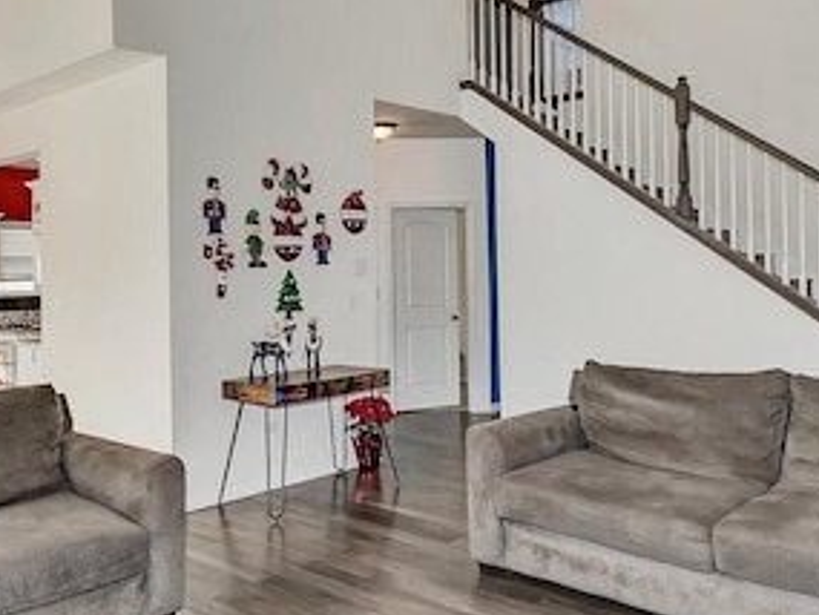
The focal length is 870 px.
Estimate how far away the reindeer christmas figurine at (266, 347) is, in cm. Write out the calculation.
Endpoints: (276, 321), (276, 379)
True size ≈ 35.5 cm
Size in pixels = 379 − 321 = 58 px
Distance from the camera = focal length × true size ÷ size in pixels = 870 × 35.5 ÷ 58 = 532.5 cm
